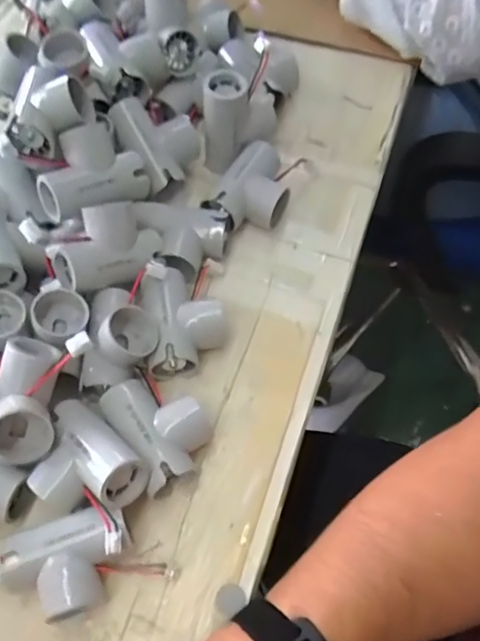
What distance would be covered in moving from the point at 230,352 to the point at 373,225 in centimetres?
46.6

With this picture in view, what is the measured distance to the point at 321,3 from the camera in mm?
622

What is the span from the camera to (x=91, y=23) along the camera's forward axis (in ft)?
1.580

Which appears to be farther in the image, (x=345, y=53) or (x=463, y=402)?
(x=463, y=402)

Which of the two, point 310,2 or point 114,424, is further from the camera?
point 310,2

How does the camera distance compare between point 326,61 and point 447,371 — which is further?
point 447,371

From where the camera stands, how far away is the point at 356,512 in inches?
12.07

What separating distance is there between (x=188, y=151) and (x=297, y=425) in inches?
9.32

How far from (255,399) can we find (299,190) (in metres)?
0.187

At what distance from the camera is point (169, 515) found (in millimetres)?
339

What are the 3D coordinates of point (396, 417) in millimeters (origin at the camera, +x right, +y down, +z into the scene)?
(336, 210, 1171)

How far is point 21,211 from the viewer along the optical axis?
1.383 ft

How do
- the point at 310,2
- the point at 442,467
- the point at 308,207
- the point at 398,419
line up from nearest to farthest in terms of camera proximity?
the point at 442,467, the point at 308,207, the point at 310,2, the point at 398,419

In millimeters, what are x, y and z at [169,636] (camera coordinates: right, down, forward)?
(-41, 185, 303)

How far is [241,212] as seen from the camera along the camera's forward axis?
1.466 feet

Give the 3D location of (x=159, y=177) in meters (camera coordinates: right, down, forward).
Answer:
(-0.063, -0.111, 0.447)

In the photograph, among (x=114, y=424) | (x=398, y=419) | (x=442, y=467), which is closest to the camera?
(x=442, y=467)

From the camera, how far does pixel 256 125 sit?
1.509 feet

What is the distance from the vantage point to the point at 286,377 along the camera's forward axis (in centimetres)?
39.7

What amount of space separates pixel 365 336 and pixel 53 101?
926mm

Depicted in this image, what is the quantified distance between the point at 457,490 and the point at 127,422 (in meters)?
0.196

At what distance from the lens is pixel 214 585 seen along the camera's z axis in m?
0.322

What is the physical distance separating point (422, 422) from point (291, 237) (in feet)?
2.704
